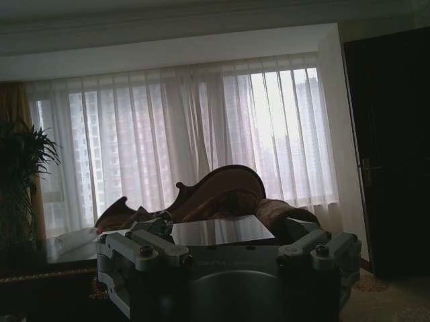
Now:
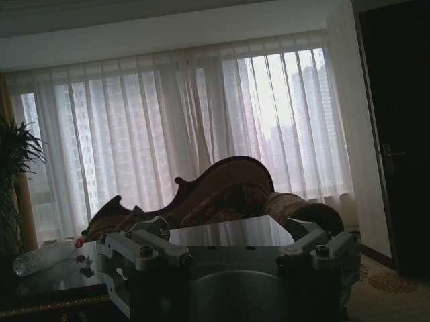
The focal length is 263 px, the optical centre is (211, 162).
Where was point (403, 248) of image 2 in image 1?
[378, 253]
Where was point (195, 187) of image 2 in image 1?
[194, 192]
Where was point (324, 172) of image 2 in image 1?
[314, 182]
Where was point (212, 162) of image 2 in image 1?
[211, 169]
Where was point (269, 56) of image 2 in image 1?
[266, 74]
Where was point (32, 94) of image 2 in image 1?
[48, 101]
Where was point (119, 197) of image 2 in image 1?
[125, 198]
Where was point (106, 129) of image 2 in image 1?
[114, 135]
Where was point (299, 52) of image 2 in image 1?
[294, 71]
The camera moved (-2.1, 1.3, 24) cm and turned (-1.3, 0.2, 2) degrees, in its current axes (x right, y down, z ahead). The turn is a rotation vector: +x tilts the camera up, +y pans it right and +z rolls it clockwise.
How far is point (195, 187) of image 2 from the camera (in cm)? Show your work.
In image 1: (194, 192)
Lens distortion: small
With the camera's turn undone = (194, 192) rotated by (1.3, -0.2, -2) degrees = (194, 187)
Shift in x = 194 - 195 = -1 px, too small to triangulate
Depth by eye ≈ 227.1 cm
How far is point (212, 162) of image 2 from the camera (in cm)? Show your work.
In image 1: (211, 169)
Lens distortion: small
With the camera's turn undone = (211, 169) rotated by (1.3, -0.2, -2) degrees = (210, 163)
Shift in x = 210 - 212 = -2 px, too small to triangulate
Depth by eye ≈ 285.3 cm
